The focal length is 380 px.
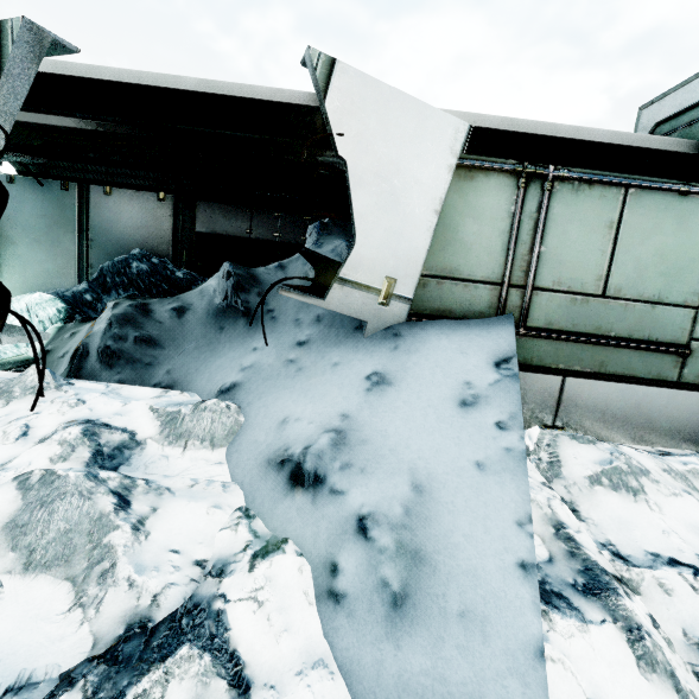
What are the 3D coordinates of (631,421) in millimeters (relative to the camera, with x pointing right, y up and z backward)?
(2772, -705, -3758)

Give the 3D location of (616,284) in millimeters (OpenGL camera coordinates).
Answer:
(2471, 609, -3511)

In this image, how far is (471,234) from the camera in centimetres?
343

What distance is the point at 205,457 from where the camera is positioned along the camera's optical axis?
286 centimetres

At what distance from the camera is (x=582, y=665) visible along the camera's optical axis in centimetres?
170

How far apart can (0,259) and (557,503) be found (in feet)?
32.1

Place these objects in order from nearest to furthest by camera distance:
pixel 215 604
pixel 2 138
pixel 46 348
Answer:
pixel 215 604
pixel 2 138
pixel 46 348

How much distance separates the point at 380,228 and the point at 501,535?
97.0 inches

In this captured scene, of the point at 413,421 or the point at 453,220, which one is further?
the point at 453,220

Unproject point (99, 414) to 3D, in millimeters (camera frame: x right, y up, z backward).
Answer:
(-2015, -521, -3061)

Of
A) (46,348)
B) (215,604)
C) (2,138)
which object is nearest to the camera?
(215,604)

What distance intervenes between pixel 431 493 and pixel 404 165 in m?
2.60

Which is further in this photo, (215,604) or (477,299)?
(477,299)

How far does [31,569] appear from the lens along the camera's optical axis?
187 cm

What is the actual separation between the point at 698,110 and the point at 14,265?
11.1 m

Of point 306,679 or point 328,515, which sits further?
point 328,515

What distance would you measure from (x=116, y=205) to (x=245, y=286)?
14.5 ft

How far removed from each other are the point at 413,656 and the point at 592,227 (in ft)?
11.7

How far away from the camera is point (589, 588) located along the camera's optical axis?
209 centimetres

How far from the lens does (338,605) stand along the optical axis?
1.76 meters

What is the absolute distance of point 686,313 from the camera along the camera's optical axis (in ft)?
11.7

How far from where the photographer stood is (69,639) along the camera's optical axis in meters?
1.64

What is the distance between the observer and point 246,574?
191cm
